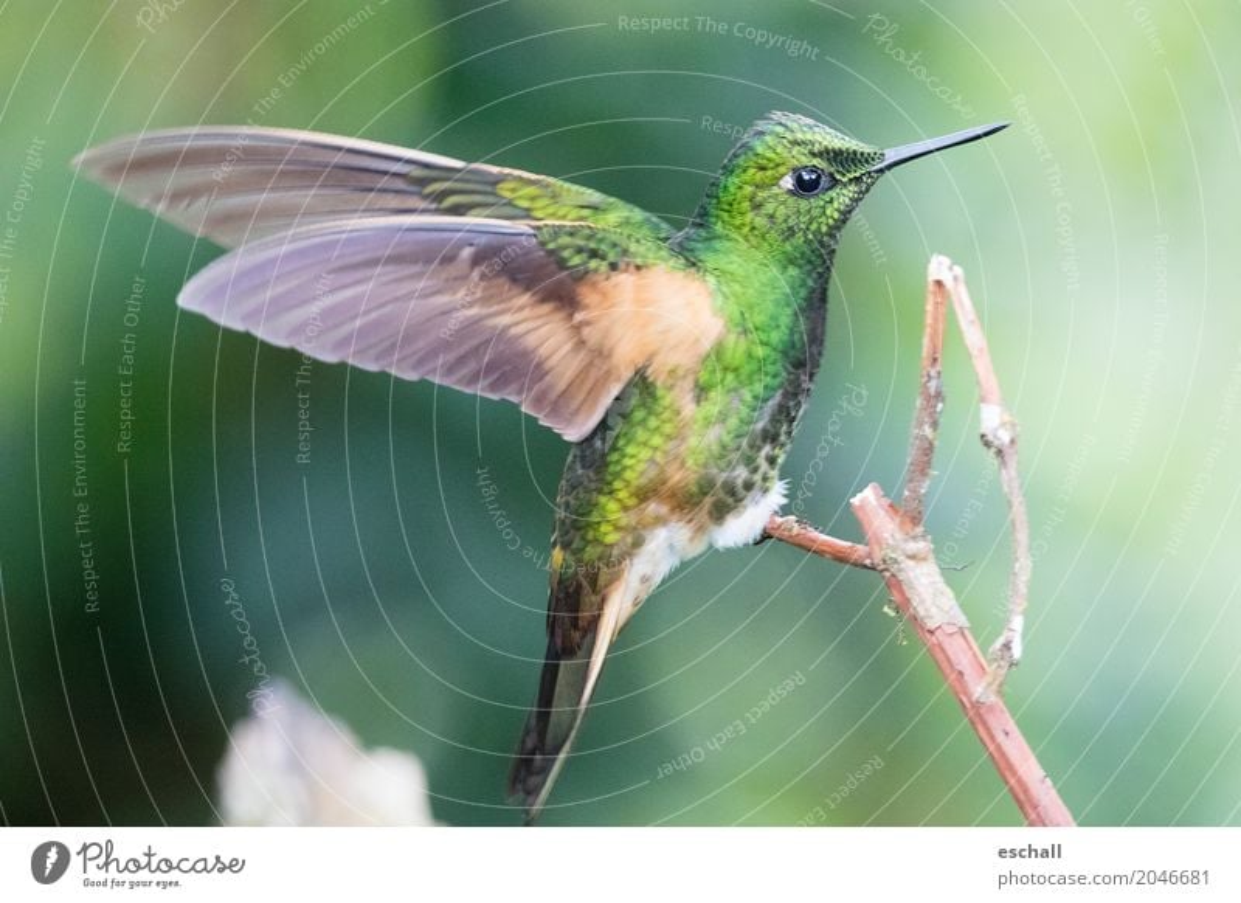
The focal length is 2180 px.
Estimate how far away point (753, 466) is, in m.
0.296
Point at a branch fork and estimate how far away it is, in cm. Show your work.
Pixel: (920, 562)
Edge pixels: (929, 264), (1027, 823)
Size in the image = √((1027 − 929)² + (823 − 264)²) = 568 px
True size ≈ 7.4 cm
Distance from the camera = focal length × true size ÷ size in the image = 2180 × 7.4 ÷ 568 = 28.4 cm
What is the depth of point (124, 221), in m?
0.305
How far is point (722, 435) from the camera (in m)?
0.291
